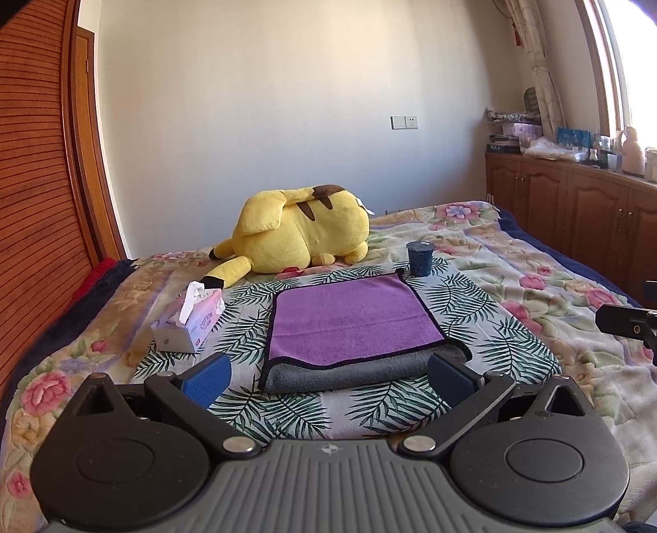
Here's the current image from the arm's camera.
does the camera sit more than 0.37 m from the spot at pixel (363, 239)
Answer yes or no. Yes.
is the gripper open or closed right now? open
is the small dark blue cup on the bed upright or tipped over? upright
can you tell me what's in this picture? a gripper reaches over a bed with a flowery cover, where a purple and grey cloth, a tissue box, a dark blue cup and a yellow pikachu plush sit in front of a plain wall.
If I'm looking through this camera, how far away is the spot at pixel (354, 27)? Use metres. 1.318 m.
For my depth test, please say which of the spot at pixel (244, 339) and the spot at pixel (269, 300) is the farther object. The spot at pixel (269, 300).
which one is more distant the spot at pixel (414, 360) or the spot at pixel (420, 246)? The spot at pixel (420, 246).
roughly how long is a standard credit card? a standard credit card is about 8.6 cm long.
